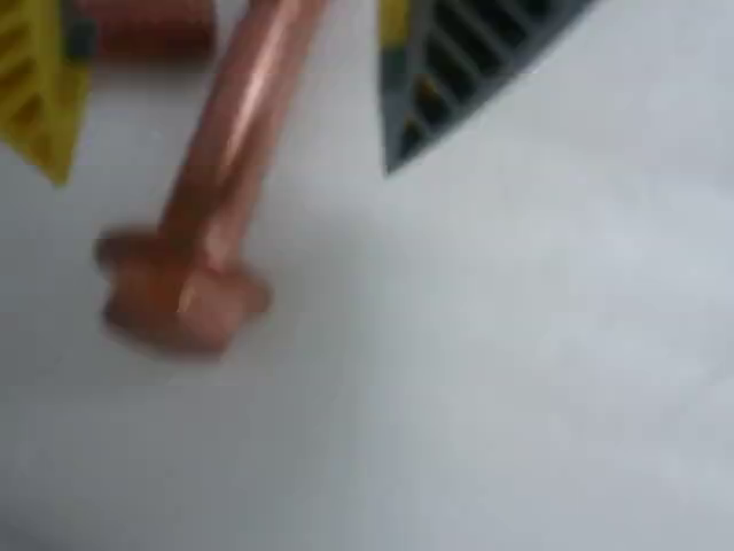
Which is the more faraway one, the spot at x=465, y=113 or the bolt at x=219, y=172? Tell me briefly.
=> The bolt at x=219, y=172 lies farther out.
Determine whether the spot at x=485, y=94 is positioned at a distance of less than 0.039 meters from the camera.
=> no
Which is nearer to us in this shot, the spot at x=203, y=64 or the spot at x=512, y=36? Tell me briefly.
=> It looks like the spot at x=512, y=36 is nearer.
